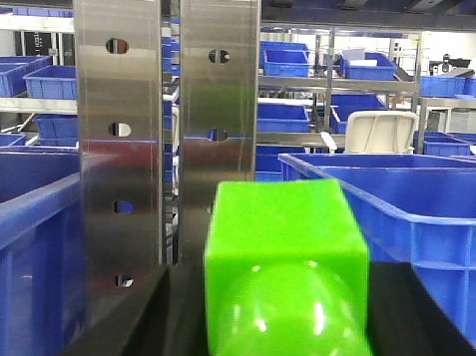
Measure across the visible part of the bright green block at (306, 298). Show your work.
Physical size ≈ 3.0 cm
Edges: (206, 302), (366, 296)
Apparent size = √((366 - 206)² + (302 - 296)²) = 160 px
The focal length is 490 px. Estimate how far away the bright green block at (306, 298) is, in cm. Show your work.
Depth = focal length × physical size / apparent size = 490 × 3.0 / 160 = 9.2 cm
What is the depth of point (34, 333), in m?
0.29
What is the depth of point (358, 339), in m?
0.08
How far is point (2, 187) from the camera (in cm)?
58.3
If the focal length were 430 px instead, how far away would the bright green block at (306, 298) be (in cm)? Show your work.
Depth = focal length × physical size / apparent size = 430 × 3.0 / 160 = 8.1 cm
